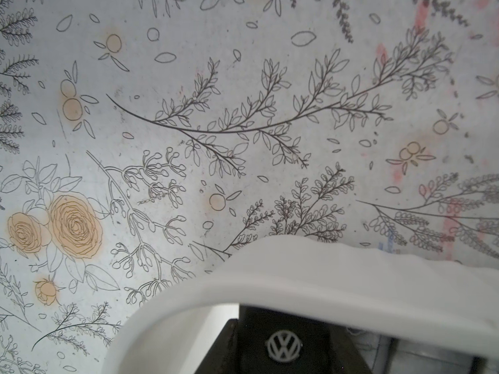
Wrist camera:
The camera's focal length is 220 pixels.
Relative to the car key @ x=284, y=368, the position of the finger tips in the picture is higher.
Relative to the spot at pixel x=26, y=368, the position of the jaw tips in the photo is higher.
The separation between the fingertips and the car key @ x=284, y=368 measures 21 mm.
